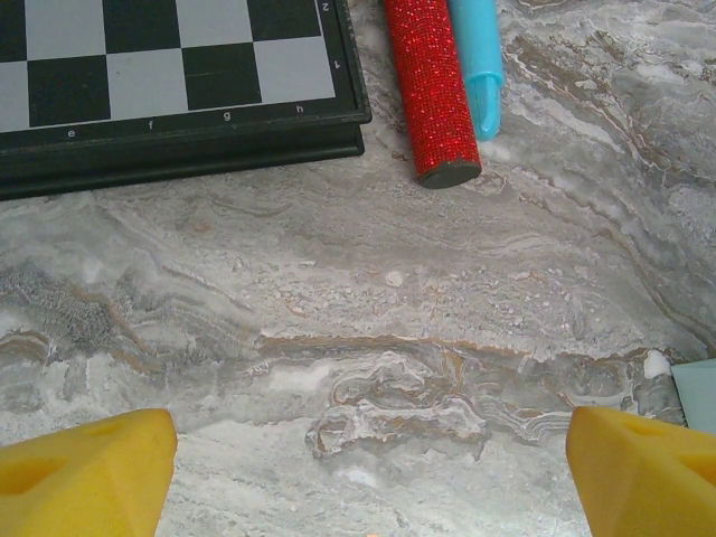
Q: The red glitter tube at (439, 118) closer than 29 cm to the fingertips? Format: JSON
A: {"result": true}
